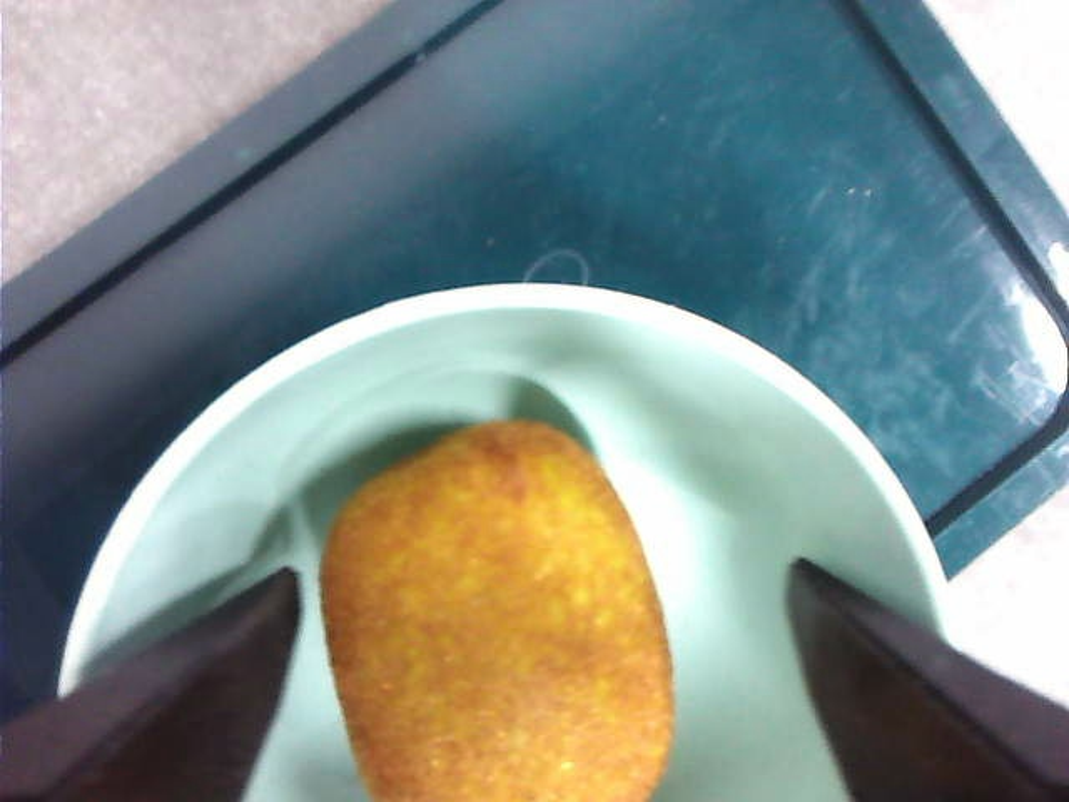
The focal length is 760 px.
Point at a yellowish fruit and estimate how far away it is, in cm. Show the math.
Location: (498, 614)
Edges: (327, 624), (660, 606)
Apparent size = sqrt((660 - 327)^2 + (624 - 606)^2) = 333 px
True size ≈ 5.3 cm
Depth = focal length * true size / apparent size = 760 * 5.3 / 333 = 12.1 cm
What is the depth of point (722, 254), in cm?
16.2
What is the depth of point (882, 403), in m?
0.165
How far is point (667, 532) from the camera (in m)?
0.147
